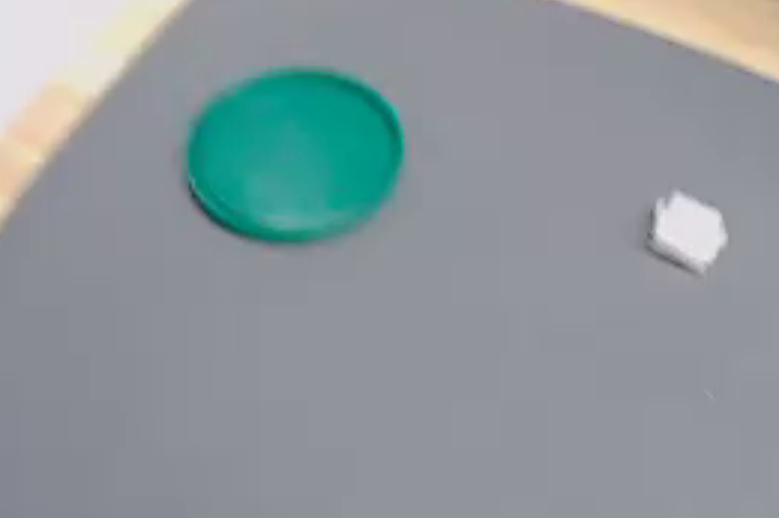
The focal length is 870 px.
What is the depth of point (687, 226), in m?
0.32
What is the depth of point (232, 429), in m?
0.27
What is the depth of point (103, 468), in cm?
25.3
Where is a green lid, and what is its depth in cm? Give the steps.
Position in the image: (295, 160)
Opposite edges: (190, 155), (399, 155)
Size in pixels = 399 - 190 = 209 px
True size ≈ 8.4 cm
Distance from the camera = focal length × true size / size in pixels = 870 × 8.4 / 209 = 35.0 cm
